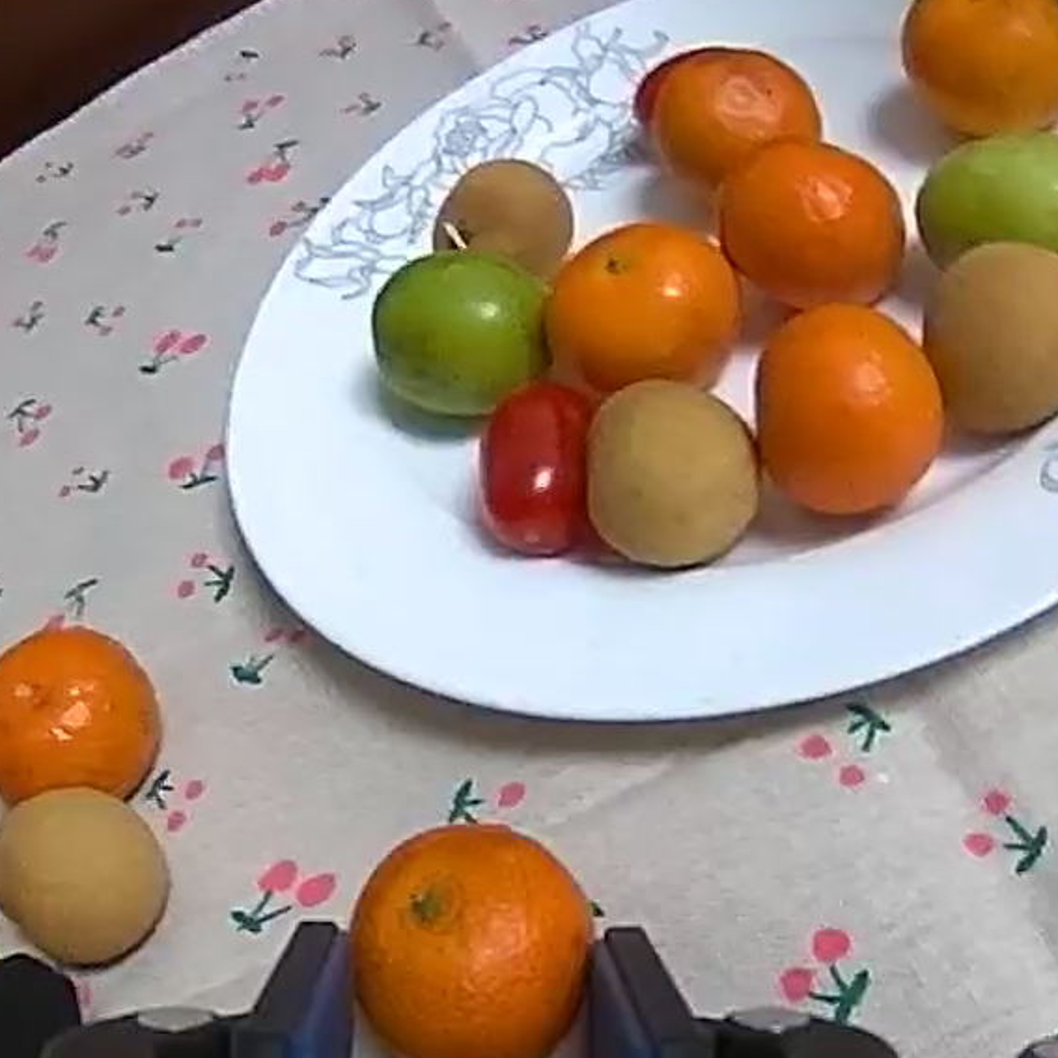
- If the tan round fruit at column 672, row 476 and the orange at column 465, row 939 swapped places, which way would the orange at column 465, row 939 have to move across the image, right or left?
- right
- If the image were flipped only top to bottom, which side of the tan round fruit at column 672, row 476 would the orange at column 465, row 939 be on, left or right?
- left
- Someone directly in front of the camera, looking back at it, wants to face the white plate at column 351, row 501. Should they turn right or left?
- right
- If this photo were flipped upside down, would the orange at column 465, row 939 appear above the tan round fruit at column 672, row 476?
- yes
